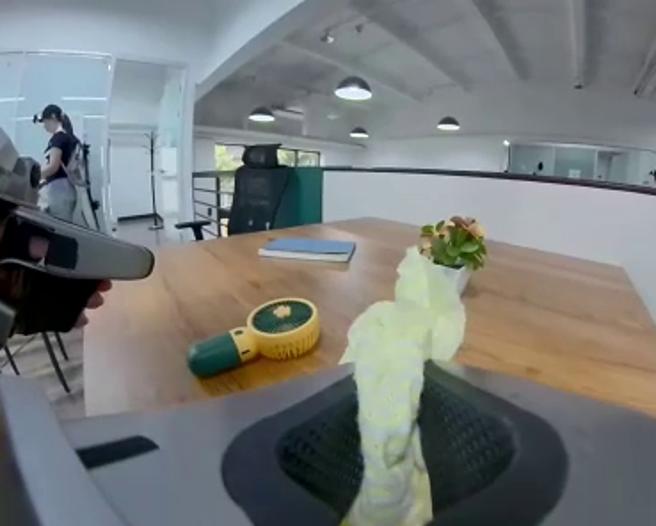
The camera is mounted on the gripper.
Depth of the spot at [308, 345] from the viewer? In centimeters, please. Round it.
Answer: 30 cm.
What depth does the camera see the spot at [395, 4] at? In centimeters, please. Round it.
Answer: 254 cm.
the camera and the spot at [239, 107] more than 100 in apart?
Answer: Yes.
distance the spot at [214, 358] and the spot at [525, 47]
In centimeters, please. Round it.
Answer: 536 cm.
